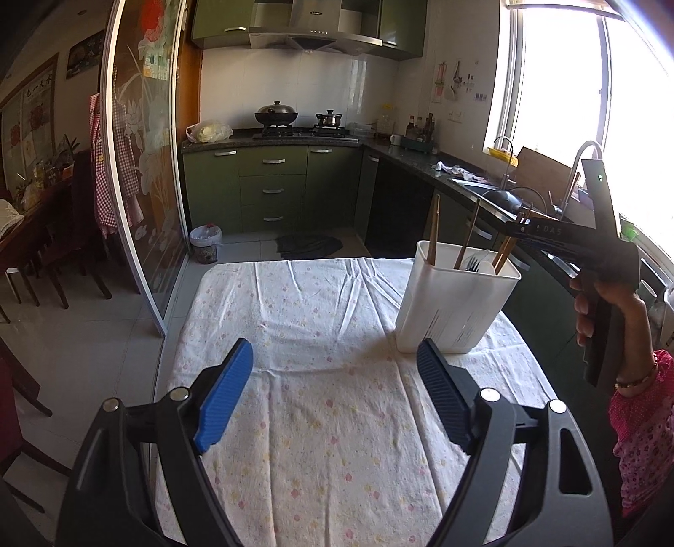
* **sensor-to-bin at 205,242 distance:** 1.590m
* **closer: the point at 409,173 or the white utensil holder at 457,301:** The white utensil holder at 457,301
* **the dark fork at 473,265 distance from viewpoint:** 0.310m
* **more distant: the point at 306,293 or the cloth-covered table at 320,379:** The point at 306,293
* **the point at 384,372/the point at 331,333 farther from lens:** The point at 331,333
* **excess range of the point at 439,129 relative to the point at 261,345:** 1.254m
